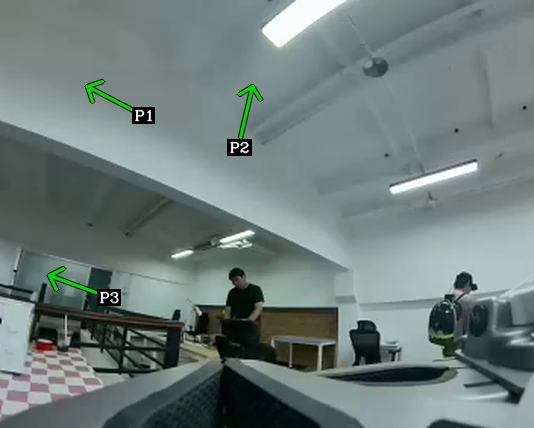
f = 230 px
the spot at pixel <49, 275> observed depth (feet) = 12.5
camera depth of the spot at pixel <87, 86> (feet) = 5.0
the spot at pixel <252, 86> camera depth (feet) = 8.4
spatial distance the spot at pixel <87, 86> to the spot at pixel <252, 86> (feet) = 5.7
